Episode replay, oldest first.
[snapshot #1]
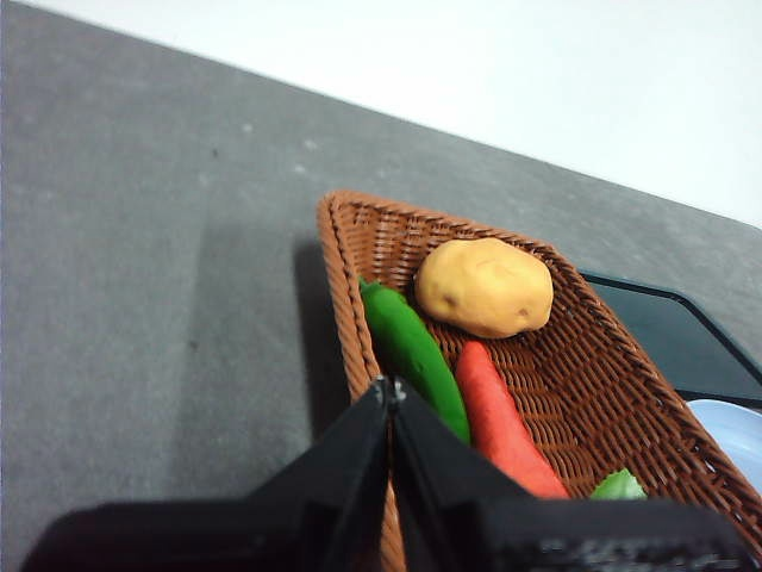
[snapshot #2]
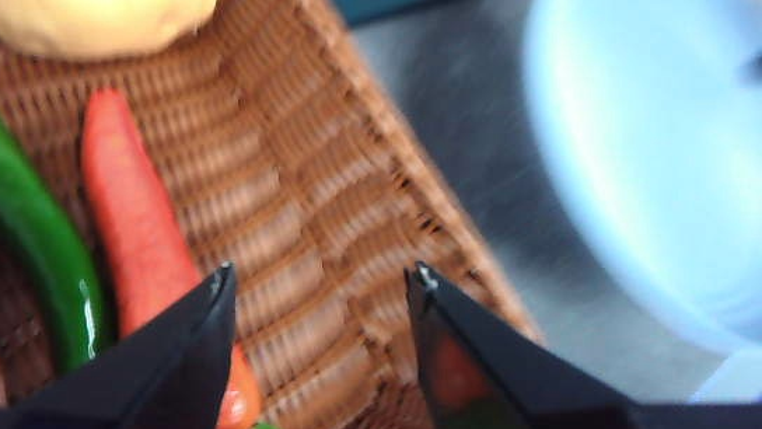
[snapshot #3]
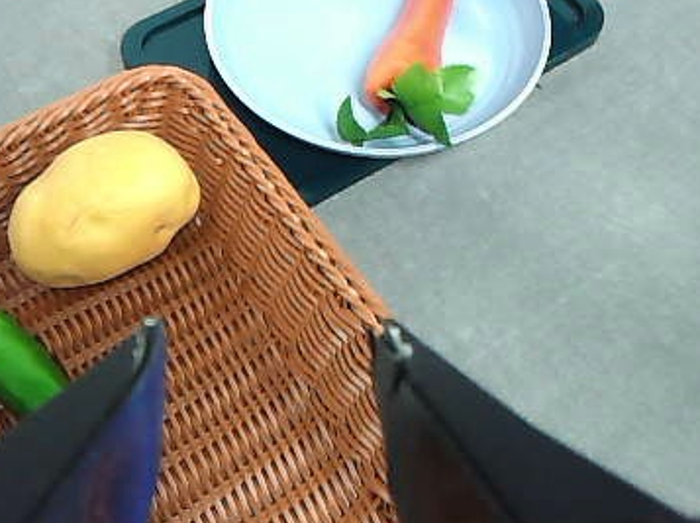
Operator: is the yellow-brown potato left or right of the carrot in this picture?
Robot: Left.
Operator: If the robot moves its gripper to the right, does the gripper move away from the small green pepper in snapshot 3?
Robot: Yes.
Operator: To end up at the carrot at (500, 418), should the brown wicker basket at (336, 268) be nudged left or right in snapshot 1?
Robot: Right.
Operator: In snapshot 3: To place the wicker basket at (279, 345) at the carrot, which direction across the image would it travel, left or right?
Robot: Right.
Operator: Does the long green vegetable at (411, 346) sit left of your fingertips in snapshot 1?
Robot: No.
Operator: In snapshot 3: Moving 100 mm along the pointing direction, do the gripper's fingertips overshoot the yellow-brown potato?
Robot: No.
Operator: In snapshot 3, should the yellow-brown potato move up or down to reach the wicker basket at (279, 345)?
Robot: Down.
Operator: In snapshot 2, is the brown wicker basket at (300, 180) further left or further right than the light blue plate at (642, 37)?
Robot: Left.
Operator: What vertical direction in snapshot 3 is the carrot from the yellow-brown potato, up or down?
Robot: Up.
